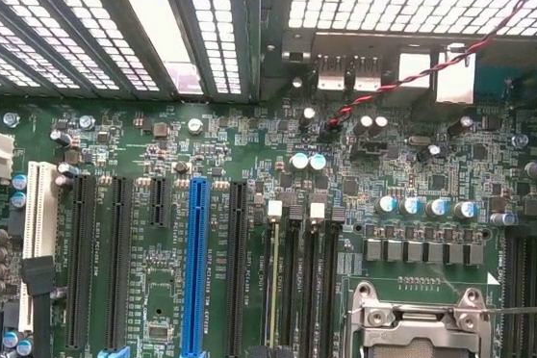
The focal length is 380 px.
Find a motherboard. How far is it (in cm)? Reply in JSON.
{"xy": [210, 232], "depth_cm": 20.0}
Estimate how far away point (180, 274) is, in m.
0.20
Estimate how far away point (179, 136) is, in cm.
20.2
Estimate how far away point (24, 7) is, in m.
0.12
